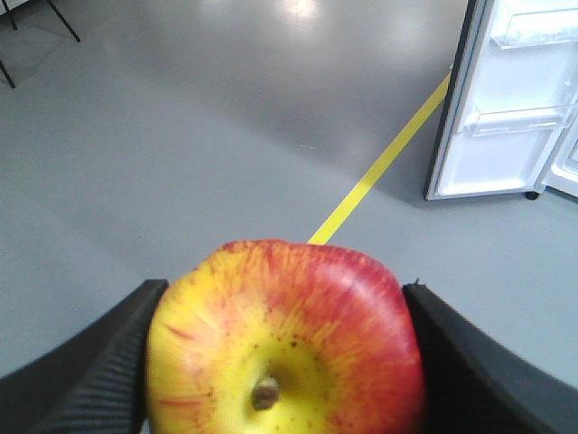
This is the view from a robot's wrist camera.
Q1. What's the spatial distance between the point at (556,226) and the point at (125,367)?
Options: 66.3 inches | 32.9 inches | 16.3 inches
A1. 66.3 inches

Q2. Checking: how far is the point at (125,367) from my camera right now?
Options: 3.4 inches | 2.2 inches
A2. 3.4 inches

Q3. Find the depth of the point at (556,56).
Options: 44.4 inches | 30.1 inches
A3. 44.4 inches

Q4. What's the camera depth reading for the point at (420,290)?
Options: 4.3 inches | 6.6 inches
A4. 4.3 inches

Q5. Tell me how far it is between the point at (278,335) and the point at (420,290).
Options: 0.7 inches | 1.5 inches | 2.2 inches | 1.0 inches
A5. 1.5 inches

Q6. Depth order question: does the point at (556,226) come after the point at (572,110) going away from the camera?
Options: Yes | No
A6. Yes

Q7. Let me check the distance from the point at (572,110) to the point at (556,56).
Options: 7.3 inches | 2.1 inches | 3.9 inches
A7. 7.3 inches

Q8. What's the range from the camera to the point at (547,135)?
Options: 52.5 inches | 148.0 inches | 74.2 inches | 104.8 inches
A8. 52.5 inches

